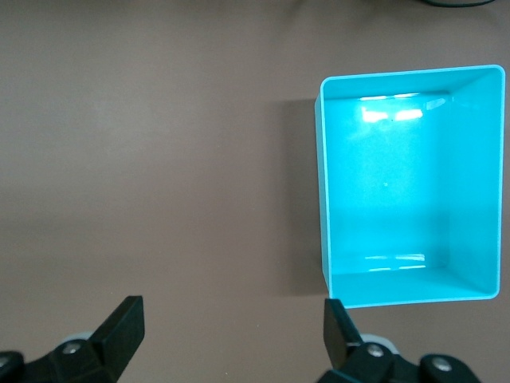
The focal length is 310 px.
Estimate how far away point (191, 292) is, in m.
0.54
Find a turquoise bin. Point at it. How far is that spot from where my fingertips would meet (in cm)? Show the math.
Where the fingertips would meet: at (236, 305), depth ≈ 16.4 cm
Turquoise bin: at (409, 141), depth ≈ 50.6 cm
Ahead = object depth - fingertip depth = 50.6 - 16.4 = 34.2 cm
Right of the fingertips ≈ 26.3 cm
Down from the fingertips ≈ -14.4 cm
Straight-line distance = √(ahead² + right² + down²) = √(34.2² + 26.3² + (-14.4)²) = 45.5 cm
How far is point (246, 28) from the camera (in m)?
0.49
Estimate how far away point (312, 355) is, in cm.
55.3
